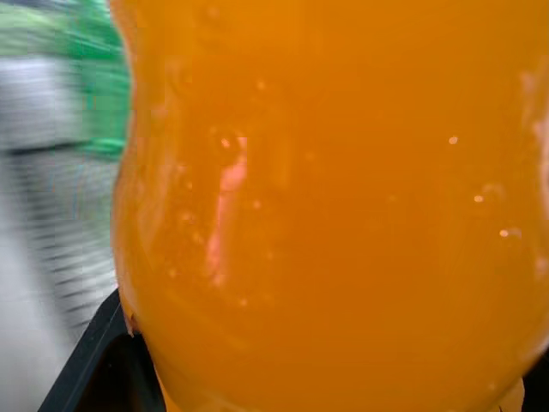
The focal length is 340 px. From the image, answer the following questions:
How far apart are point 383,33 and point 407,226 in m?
0.04

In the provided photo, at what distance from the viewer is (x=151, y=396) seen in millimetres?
72

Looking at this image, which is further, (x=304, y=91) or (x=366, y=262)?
(x=304, y=91)

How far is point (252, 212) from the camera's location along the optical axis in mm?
69

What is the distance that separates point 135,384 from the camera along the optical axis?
67 millimetres

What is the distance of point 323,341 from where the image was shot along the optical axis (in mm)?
57

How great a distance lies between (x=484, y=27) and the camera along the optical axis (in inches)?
3.26

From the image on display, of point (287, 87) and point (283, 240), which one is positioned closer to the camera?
point (283, 240)

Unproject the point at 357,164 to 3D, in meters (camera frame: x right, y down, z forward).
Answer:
(0.016, -0.009, 0.067)

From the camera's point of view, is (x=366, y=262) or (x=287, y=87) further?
(x=287, y=87)

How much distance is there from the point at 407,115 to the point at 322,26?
30mm

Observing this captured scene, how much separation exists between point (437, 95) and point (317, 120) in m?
0.03

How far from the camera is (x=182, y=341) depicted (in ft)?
0.21

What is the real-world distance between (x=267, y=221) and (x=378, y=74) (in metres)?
0.04

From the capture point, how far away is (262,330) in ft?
0.19

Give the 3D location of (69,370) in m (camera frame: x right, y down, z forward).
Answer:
(-0.037, 0.029, 0.060)

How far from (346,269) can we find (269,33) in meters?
0.07

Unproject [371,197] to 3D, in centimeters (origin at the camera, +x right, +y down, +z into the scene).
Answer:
(1.8, -0.2, 6.3)

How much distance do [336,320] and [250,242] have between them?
2.1 centimetres

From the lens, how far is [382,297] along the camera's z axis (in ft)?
0.18

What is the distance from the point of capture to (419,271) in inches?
2.28
